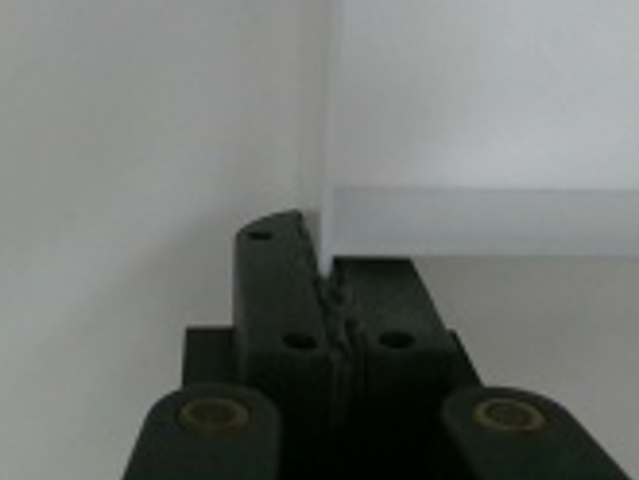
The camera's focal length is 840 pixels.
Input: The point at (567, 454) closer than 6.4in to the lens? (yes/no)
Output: yes
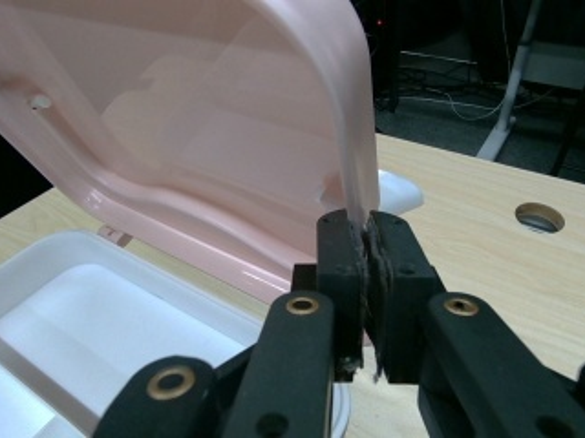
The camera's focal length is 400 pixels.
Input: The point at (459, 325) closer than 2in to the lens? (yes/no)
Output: no
